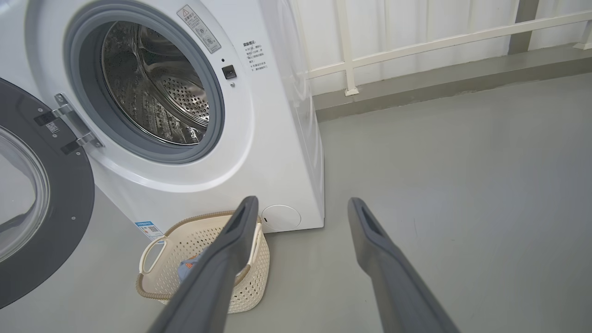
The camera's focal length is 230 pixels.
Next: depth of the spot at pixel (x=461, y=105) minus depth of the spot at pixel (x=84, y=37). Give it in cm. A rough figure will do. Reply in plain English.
It's 57 centimeters deeper.
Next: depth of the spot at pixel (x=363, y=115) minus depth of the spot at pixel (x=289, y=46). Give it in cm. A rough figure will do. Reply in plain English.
It's 63 centimeters deeper.
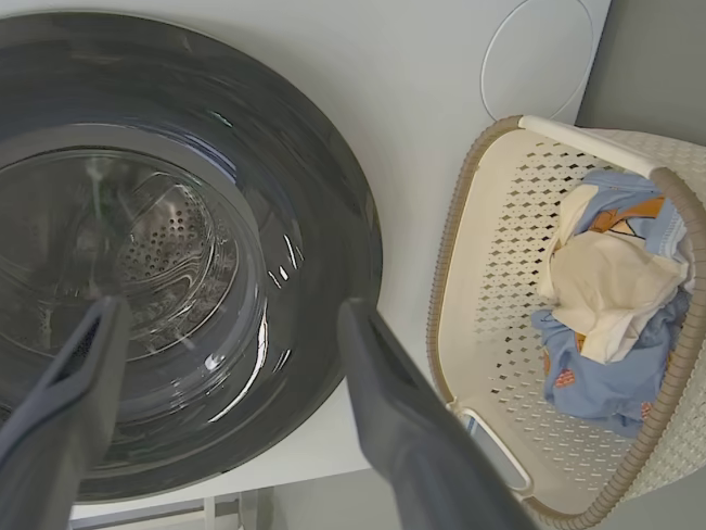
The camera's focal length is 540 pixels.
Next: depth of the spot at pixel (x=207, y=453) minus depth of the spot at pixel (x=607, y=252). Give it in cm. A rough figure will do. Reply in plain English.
It's 8 centimeters deeper.
